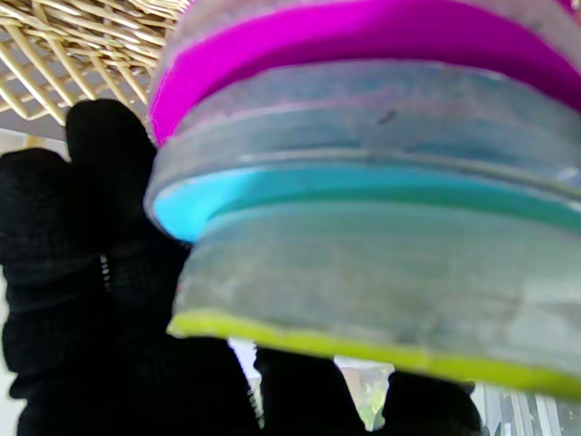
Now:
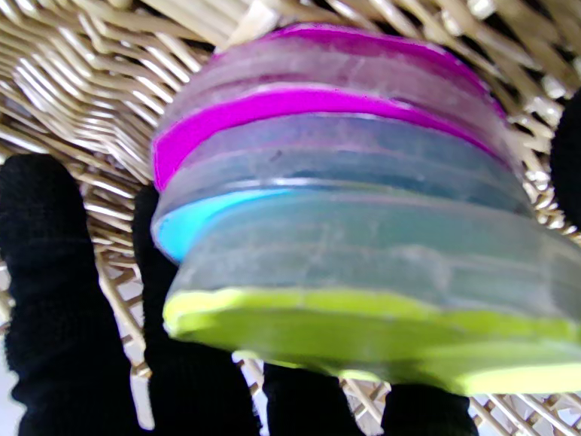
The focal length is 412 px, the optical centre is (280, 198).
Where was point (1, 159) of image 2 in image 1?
out of view
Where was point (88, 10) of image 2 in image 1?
out of view
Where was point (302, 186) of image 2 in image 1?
moved
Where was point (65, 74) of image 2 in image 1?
out of view
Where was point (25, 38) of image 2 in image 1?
out of view
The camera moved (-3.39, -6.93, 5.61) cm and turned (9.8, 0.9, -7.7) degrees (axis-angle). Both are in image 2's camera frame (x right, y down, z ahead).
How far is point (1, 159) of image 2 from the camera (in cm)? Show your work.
Match in image 1: out of view, so can't triangulate
Depth ~ 11.3 cm
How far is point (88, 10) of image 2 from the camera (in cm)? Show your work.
Match in image 1: out of view, so can't triangulate
Depth ~ 8.2 cm
